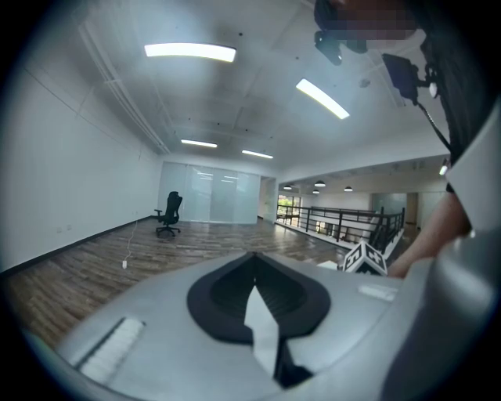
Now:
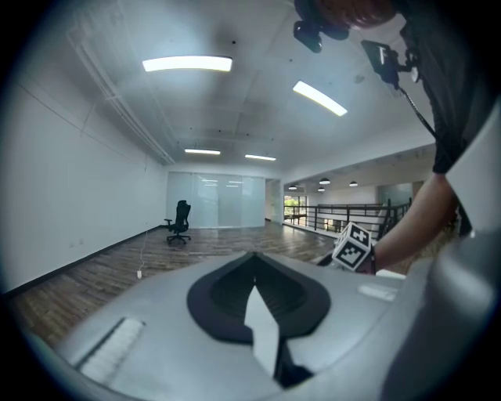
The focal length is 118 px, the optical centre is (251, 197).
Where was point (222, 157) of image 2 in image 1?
[219, 150]
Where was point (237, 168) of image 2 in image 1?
[233, 163]
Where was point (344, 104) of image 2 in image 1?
[347, 107]
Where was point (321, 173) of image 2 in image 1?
[317, 175]
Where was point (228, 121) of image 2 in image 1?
[227, 115]
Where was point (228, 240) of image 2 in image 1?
[218, 236]
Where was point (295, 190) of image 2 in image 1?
[290, 190]
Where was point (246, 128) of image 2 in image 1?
[245, 123]
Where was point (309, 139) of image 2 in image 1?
[308, 140]
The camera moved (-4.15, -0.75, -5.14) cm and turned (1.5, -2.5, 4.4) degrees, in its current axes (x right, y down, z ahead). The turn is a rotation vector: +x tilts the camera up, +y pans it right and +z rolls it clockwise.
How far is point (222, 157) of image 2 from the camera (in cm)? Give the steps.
Same point in image 1: (219, 150)
Lens distortion: small
Without the rotation = (219, 150) rotated by (-1.5, 2.5, -4.4) degrees = (221, 156)
Parallax in x = 221 - 222 = -1 px, too small to triangulate
Estimated depth ~ 500.8 cm
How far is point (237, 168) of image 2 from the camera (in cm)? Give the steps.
Same point in image 1: (233, 163)
Lens distortion: small
Without the rotation = (233, 163) rotated by (-1.5, 2.5, -4.4) degrees = (236, 168)
Parallax in x = 236 - 237 = -1 px, too small to triangulate
Estimated depth ~ 515.1 cm
